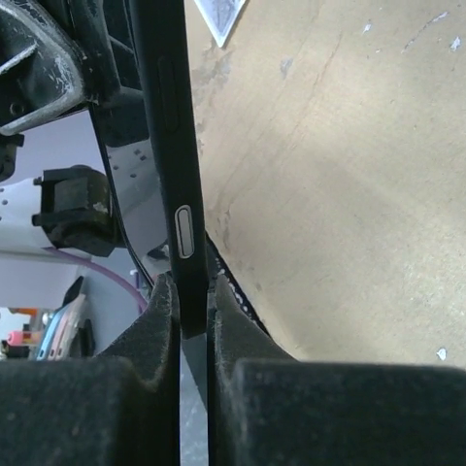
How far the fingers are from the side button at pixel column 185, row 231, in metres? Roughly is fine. About 0.04 m
